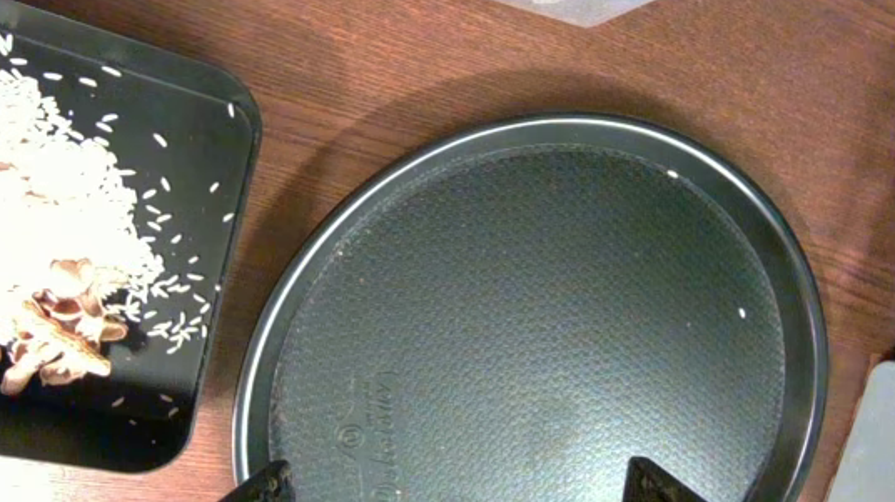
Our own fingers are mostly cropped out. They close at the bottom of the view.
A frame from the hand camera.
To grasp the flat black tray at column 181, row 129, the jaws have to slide left.
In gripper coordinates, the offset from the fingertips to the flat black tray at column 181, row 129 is 134 mm left, 31 mm up and 195 mm forward.
